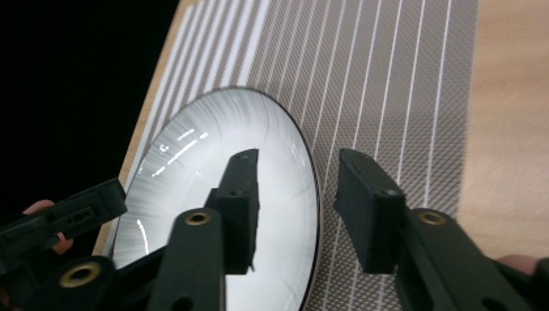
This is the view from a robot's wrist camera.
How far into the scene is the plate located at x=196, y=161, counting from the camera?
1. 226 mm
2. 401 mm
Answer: 1
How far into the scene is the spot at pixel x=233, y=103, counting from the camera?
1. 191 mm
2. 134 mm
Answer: 1
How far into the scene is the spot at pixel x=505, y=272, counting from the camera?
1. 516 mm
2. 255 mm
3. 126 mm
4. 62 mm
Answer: 4
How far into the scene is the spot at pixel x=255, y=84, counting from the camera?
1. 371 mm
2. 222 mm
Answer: 2
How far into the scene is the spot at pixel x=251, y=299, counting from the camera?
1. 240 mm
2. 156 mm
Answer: 2
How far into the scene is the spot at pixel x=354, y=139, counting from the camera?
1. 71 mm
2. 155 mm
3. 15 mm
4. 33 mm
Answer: 2
